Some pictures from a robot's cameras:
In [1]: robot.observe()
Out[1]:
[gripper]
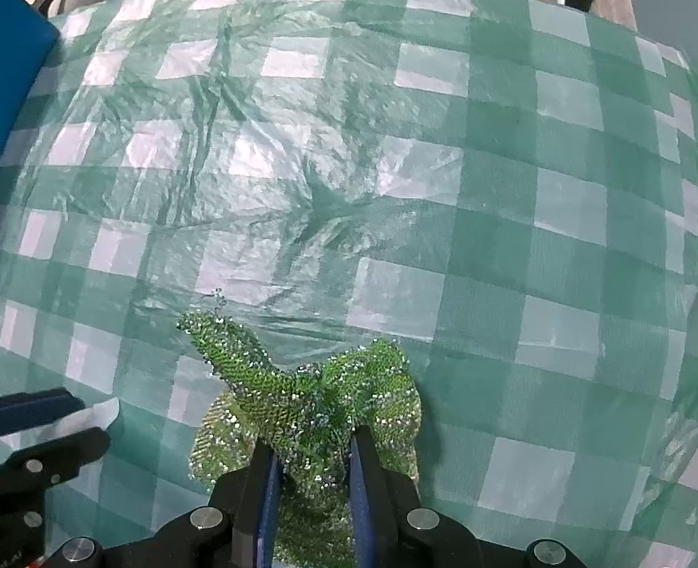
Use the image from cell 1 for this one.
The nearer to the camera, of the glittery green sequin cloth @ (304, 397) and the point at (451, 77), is the glittery green sequin cloth @ (304, 397).
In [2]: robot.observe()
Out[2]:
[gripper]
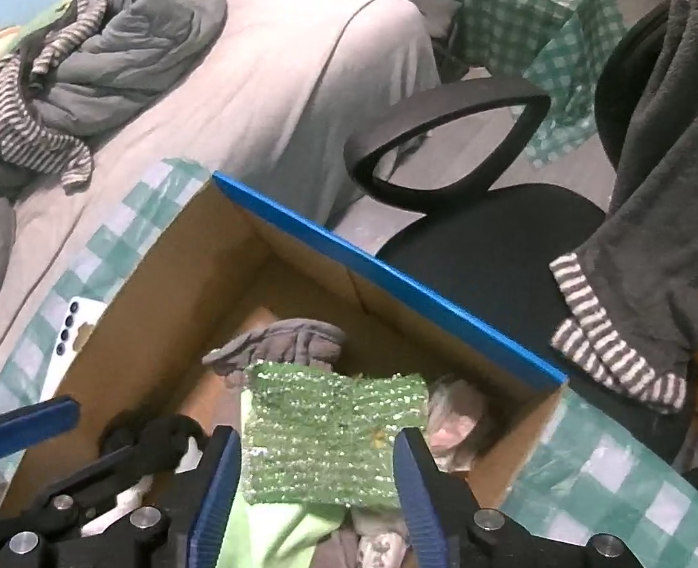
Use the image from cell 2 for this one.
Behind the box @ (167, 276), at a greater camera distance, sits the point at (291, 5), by 660 millimeters.
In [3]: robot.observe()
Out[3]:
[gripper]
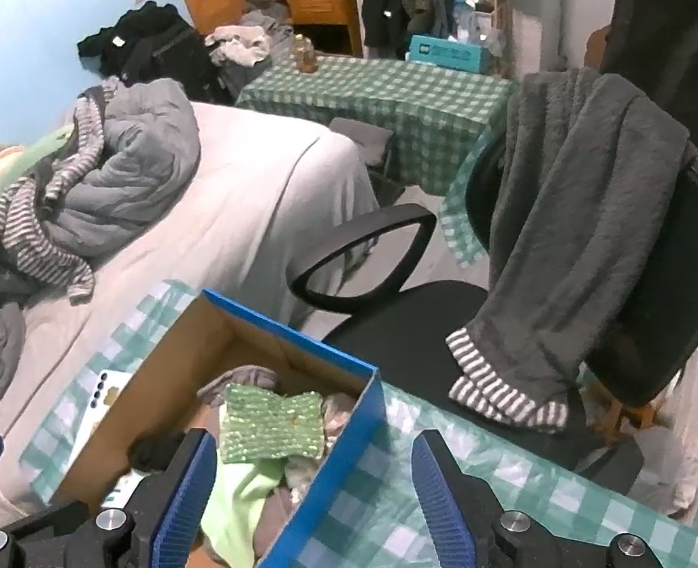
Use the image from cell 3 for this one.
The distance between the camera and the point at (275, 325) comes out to 404 millimeters.
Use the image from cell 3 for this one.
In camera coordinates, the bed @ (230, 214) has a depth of 1084 millimeters.
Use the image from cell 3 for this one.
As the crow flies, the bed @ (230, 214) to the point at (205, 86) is 1179 millimeters.
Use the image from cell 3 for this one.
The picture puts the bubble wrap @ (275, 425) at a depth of 386 millimeters.
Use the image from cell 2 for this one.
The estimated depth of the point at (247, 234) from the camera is 296 millimeters.
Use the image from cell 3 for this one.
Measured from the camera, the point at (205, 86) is 1847 millimeters away.
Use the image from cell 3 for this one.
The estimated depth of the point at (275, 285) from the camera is 1186 millimeters.
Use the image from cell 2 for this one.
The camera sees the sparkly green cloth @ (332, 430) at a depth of 213 millimeters.
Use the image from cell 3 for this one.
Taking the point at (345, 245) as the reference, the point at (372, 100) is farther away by 817 millimeters.
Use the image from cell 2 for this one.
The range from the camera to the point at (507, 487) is 145 millimeters.
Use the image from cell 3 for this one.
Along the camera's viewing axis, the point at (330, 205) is 1256 millimeters out.
